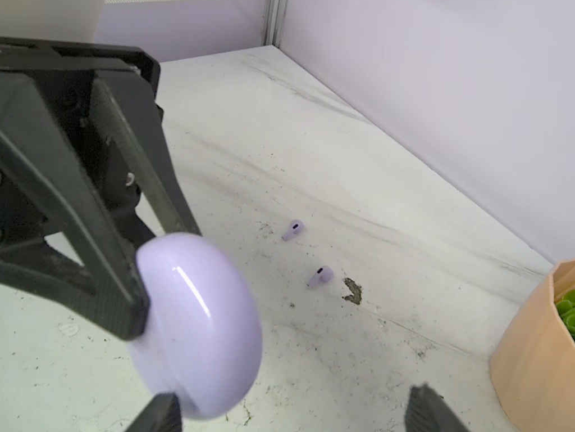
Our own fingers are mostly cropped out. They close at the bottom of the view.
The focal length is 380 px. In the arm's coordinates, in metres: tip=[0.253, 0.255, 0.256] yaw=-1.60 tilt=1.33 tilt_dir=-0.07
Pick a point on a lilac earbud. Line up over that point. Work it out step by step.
Lilac earbud: pixel (324, 274)
Spot straight below the gripper: below the image
Offset right in the image ~ 0.085 m
Offset up in the image ~ 0.225 m
Image right, in the arm's axes = (cos(yaw), sin(yaw)) = (cos(-1.60), sin(-1.60)) = (-0.029, -1.000)
Image up, in the arm's axes = (-sin(yaw), cos(yaw)) = (1.000, -0.029)
Move = offset right * image right + offset up * image up = 0.085 * (-0.029, -1.000) + 0.225 * (1.000, -0.029) = (0.223, -0.092) m
New position = tip + move = (0.253, 0.255) + (0.223, -0.092) = (0.476, 0.163) m
Distance to move = sqrt(0.223**2 + (-0.092)**2) = 0.241 m
Lined up already (within 0.02 m)? 0.241 >= 0.02, so no
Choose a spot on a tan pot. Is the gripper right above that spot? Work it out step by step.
Tan pot: pixel (564, 403)
Spot straight below the gripper: below the image
Offset right in the image ~ 0.248 m
Offset up in the image ~ 0.081 m
Image right, in the arm's axes = (cos(yaw), sin(yaw)) = (cos(-1.60), sin(-1.60)) = (-0.029, -1.000)
Image up, in the arm's axes = (-sin(yaw), cos(yaw)) = (1.000, -0.029)
Move = offset right * image right + offset up * image up = 0.248 * (-0.029, -1.000) + 0.081 * (1.000, -0.029) = (0.074, -0.250) m
New position = tip + move = (0.253, 0.255) + (0.074, -0.250) = (0.327, 0.005) m
Distance to move = sqrt(0.074**2 + (-0.250)**2) = 0.261 m
Lined up (within 0.02 m)? 0.261 >= 0.02, so no
